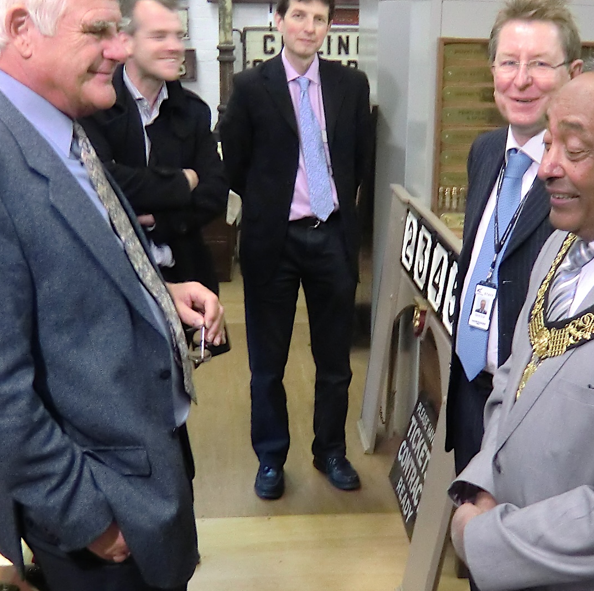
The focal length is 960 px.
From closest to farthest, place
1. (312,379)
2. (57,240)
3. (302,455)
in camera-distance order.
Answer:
(57,240) < (302,455) < (312,379)

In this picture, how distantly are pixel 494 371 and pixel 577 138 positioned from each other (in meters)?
0.93

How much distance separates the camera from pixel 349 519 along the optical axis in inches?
145

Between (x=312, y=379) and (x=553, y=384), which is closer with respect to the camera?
(x=553, y=384)

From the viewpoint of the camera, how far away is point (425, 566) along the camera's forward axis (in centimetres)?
288

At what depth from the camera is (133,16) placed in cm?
300

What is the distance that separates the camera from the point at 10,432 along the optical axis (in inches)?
55.9

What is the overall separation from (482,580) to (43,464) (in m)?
0.76

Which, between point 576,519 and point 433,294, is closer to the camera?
point 576,519

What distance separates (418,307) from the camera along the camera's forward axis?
3546mm

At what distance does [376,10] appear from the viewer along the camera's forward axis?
4.68 metres

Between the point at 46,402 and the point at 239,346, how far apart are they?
14.0 ft

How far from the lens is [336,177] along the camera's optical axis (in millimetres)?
3932

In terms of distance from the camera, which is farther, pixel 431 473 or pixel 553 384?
pixel 431 473

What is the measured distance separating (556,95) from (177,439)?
0.89 metres

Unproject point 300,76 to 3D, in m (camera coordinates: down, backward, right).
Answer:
(-0.85, -3.85, 0.01)

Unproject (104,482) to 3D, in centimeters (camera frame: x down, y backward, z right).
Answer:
(30, -154, -31)

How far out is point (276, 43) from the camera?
7.76 metres

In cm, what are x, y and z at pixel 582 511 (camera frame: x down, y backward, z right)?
(33, -149, 44)

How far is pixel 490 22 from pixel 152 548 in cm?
240

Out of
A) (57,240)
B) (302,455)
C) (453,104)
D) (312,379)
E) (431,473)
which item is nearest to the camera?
(57,240)

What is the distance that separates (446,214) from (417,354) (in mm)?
604

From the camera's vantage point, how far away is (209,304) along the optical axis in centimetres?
201
